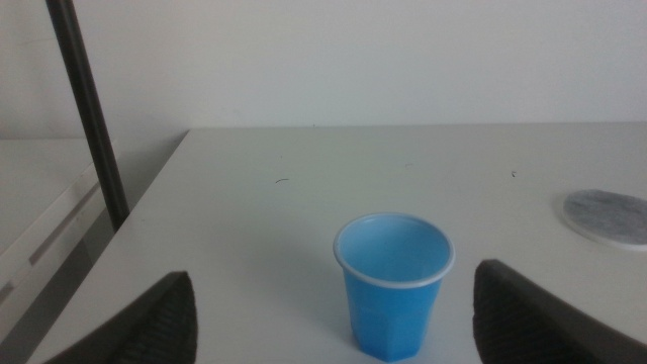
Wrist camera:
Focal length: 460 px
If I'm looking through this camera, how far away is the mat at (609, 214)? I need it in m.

0.434

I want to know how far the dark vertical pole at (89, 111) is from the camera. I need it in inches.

16.7

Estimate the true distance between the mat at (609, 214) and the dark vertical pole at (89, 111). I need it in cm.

49.4

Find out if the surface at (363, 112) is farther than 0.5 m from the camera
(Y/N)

Y

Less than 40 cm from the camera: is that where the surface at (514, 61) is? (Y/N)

N

